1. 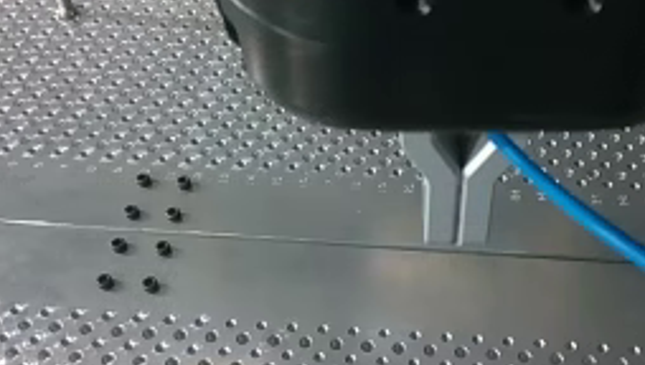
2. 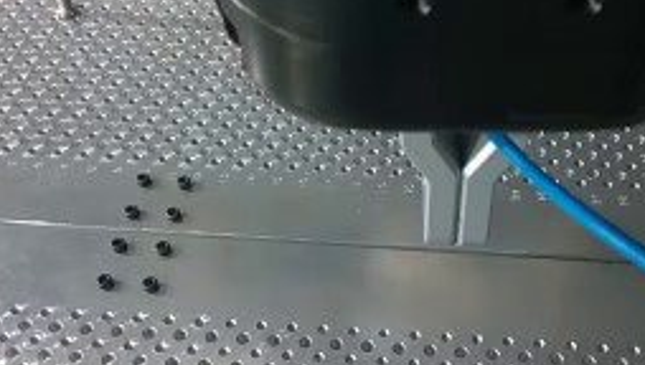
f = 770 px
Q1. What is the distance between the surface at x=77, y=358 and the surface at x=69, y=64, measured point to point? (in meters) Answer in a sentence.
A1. The real-world distance between the surface at x=77, y=358 and the surface at x=69, y=64 is approximately 0.286 m.

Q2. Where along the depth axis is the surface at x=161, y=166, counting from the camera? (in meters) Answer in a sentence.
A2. The surface at x=161, y=166 has a depth from the camera of 0.602 m.

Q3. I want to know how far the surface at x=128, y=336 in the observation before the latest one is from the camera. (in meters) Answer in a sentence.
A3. The picture puts the surface at x=128, y=336 in the observation before the latest one at a depth of 0.507 m.

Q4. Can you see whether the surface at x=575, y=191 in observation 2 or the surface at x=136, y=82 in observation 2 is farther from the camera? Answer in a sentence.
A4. Between the surface at x=575, y=191 in observation 2 and the surface at x=136, y=82 in observation 2, the greater distance from the camera belongs to the surface at x=136, y=82 in observation 2.

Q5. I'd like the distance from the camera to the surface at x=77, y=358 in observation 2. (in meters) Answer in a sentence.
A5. The z-distance from the camera to the surface at x=77, y=358 in observation 2 is 0.502 m.

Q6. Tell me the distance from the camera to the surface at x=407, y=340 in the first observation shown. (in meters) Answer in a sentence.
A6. The distance between the lens and the surface at x=407, y=340 in the first observation shown is 0.491 m.

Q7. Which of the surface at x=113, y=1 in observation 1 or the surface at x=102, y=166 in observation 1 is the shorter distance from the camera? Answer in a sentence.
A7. Comparing the surface at x=113, y=1 in observation 1 with the surface at x=102, y=166 in observation 1, the nearer to the camera is the surface at x=102, y=166 in observation 1.

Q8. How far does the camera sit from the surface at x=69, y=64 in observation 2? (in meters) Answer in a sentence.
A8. Relative to the camera, the surface at x=69, y=64 in observation 2 sits at a depth of 0.685 m.

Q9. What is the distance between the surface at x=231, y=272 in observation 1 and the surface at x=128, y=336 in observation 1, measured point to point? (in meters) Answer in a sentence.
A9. In the real scene, the surface at x=231, y=272 in observation 1 and the surface at x=128, y=336 in observation 1 are separated by 0.077 m, point to point.

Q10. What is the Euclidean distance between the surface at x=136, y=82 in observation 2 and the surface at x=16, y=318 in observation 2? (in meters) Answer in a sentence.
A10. Between the surface at x=136, y=82 in observation 2 and the surface at x=16, y=318 in observation 2, the distance is 0.229 m.

